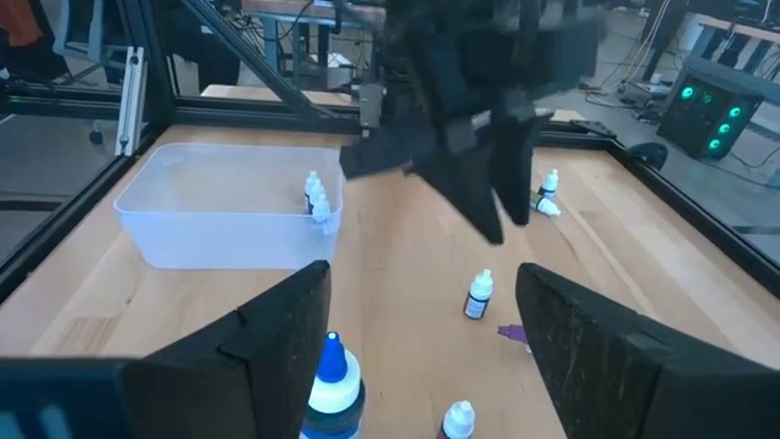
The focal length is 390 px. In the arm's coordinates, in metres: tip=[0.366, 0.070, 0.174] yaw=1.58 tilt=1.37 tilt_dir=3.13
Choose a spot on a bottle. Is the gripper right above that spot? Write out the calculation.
Bottle: pixel (480, 292)
Spot straight below the gripper: below the picture
Error right in the picture ≈ 0.076 m
Error up in the picture ≈ 0.161 m
Picture right, in the arm's axes = (cos(yaw), sin(yaw)) = (cos(1.58), sin(1.58)) = (-0.009, 1.000)
Picture up, in the arm's axes = (-sin(yaw), cos(yaw)) = (-1.000, -0.009)
Move = error right × picture right + error up × picture up = 0.076 × (-0.009, 1.000) + 0.161 × (-1.000, -0.009) = (-0.162, 0.075) m
Goal = tip + move = (0.366, 0.070) + (-0.162, 0.075) = (0.204, 0.145) m
Distance to move = √((-0.162)² + 0.075²) = 0.179 m
Lined up (within 0.02 m)? 0.179 ≥ 0.02, so no
